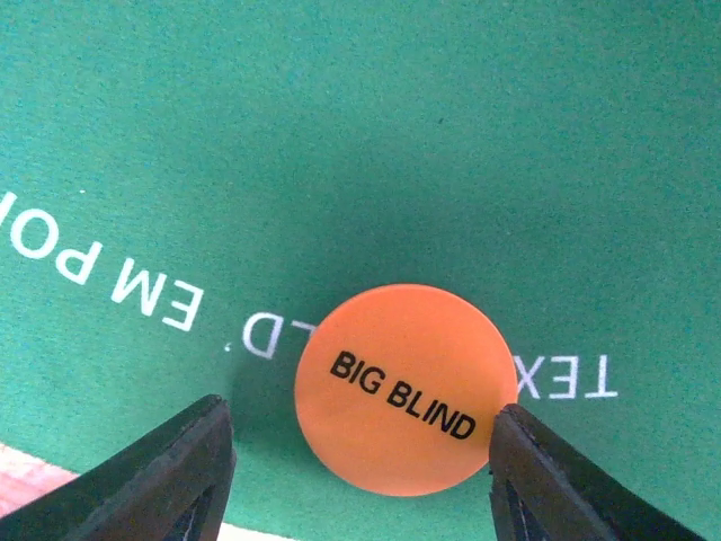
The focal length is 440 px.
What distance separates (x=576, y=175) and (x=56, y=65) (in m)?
0.11

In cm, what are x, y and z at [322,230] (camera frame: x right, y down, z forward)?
(-0.8, -0.8, 9.4)

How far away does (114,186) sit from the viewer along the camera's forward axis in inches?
3.62

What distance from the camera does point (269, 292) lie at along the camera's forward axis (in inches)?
3.78

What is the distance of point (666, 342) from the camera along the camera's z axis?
0.324 ft

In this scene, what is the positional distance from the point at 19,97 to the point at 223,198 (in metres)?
0.05

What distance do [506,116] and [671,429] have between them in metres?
0.08

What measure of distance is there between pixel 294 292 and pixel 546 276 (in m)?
0.06

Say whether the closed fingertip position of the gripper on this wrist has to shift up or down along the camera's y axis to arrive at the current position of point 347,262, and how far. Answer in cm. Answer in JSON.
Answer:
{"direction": "up", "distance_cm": 3.5}

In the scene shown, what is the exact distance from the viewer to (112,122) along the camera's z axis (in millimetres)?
90

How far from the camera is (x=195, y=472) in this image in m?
0.07

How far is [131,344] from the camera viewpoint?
9.8 centimetres

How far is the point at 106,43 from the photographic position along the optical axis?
87 millimetres

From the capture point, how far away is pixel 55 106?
0.293 ft

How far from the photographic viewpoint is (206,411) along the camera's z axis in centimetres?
7.9

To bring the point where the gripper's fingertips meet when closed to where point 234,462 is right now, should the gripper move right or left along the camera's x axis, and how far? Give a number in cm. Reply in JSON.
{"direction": "left", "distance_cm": 2.9}

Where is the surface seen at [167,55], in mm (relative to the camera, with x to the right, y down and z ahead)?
(-39, -43, 88)

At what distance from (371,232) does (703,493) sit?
0.10m

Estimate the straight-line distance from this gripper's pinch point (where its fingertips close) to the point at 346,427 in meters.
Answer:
0.005

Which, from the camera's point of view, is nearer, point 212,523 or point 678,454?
point 212,523

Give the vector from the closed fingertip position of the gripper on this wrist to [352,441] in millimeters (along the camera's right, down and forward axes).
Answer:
(-3, 4, 2)

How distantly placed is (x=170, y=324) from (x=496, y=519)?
79mm

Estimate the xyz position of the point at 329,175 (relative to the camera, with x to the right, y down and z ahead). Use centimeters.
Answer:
(-0.7, -2.0, 9.2)
